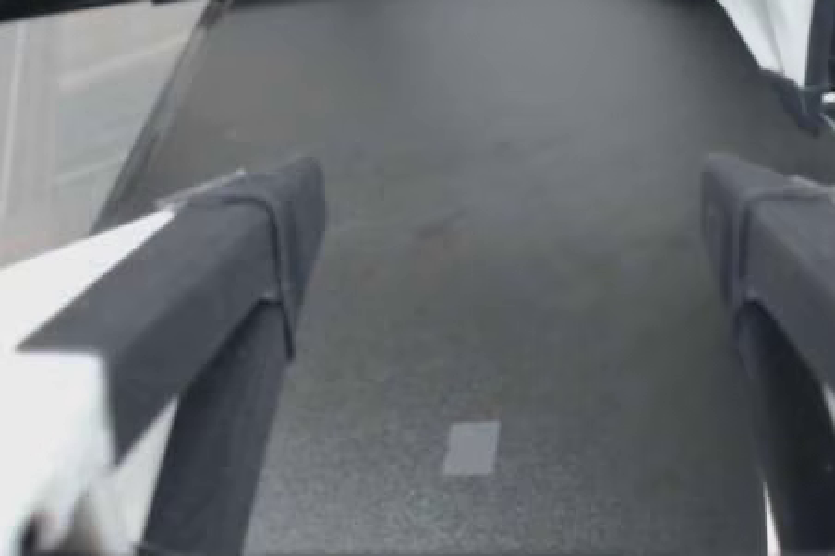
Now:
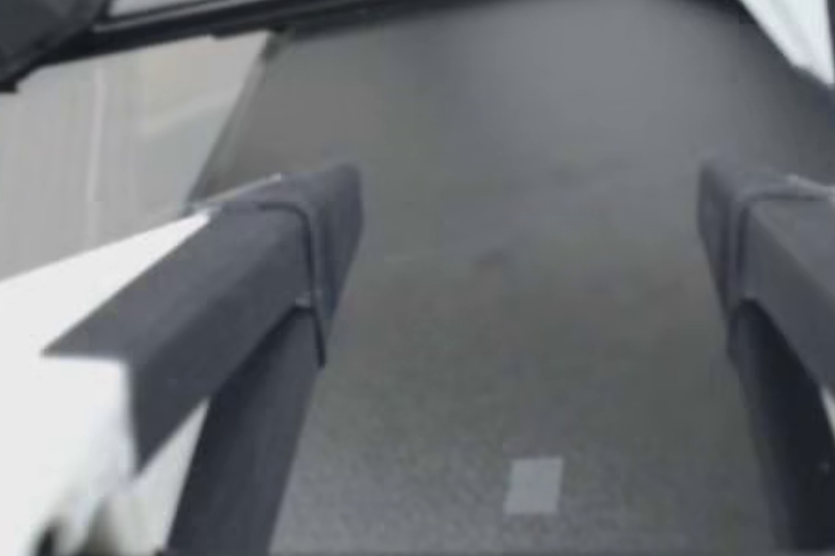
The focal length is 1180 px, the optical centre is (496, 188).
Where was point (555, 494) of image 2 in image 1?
[491, 456]
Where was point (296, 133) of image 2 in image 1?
[237, 101]
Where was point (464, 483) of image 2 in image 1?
[404, 445]
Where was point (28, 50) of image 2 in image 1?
out of view
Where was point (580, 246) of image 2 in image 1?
[519, 219]
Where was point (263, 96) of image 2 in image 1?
[203, 63]
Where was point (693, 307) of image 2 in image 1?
[626, 280]
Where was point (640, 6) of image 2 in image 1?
out of view
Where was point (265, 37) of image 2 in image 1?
[205, 4]
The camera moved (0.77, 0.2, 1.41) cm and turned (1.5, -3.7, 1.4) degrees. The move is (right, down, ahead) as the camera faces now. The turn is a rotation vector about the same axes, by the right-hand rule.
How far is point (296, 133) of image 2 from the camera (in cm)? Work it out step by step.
Same point in image 1: (237, 101)
Lens distortion: small
With the camera's turn undone = (237, 101) rotated by (-1.5, 3.7, -1.4) degrees = (315, 138)
Shift in x = 315 - 296 = 19 px
Pixels from centre = 315 - 496 = -181 px
Depth = (focal length * move right - pixels from centre * move ahead) / shift = (1180 * 0.77 - (-181) * 1.41) / 19 = (908.6 - (-255.21)) / 19 = 1163.81 / 19 = 61.3 cm
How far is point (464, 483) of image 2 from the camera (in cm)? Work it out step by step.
Same point in image 1: (404, 445)
Lens distortion: small
With the camera's turn undone = (404, 445) rotated by (-1.5, 3.7, -1.4) degrees = (487, 478)
Shift in x = 487 - 464 = 23 px
Pixels from centre = 487 - 496 = -9 px
Depth = (focal length * move right - pixels from centre * move ahead) / shift = (1180 * 0.77 - (-9) * 1.41) / 23 = (908.6 - (-12.69)) / 23 = 921.29 / 23 = 40.1 cm
